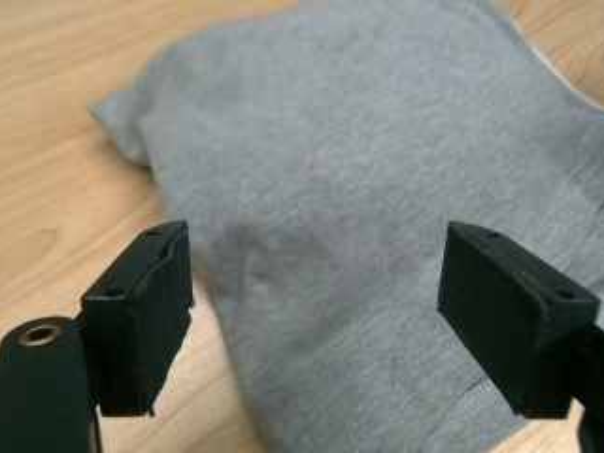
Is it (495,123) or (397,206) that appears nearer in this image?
(397,206)

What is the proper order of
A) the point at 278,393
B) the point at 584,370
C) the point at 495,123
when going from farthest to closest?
the point at 495,123, the point at 278,393, the point at 584,370

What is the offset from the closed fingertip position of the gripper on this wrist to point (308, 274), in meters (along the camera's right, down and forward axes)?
(-0.001, 0.011, 0.034)

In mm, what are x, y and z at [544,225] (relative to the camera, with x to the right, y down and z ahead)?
(104, 0, 182)

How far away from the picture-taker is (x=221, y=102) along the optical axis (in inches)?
6.95

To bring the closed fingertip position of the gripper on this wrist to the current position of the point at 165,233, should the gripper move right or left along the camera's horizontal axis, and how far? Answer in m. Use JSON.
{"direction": "left", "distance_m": 0.034}

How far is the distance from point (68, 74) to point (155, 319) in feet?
0.705

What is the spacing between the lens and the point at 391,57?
0.193m

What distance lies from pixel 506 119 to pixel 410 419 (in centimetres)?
13.0

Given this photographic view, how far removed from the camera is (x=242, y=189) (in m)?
0.151

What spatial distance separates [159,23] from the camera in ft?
0.863

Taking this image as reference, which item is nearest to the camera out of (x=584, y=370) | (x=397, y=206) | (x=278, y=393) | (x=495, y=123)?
(x=584, y=370)

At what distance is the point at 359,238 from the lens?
0.497ft

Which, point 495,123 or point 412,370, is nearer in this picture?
point 412,370

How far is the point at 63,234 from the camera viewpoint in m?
0.172

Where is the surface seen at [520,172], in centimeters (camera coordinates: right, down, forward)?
(9.2, -2.3, 17.9)

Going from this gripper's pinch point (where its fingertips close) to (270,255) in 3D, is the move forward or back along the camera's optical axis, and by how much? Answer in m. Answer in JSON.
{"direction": "forward", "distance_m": 0.035}

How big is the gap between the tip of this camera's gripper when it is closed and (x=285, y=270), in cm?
3.8

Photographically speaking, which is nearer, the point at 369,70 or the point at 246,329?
the point at 246,329

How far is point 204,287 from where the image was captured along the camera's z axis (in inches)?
6.54

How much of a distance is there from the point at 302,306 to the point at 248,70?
11.2 centimetres

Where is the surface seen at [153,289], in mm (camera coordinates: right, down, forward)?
(-28, 12, 75)

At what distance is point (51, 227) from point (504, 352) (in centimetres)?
17.8

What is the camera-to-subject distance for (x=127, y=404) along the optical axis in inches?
2.78

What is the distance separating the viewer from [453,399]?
0.146 meters

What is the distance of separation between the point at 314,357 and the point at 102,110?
14.8 centimetres

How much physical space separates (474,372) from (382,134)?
0.316ft
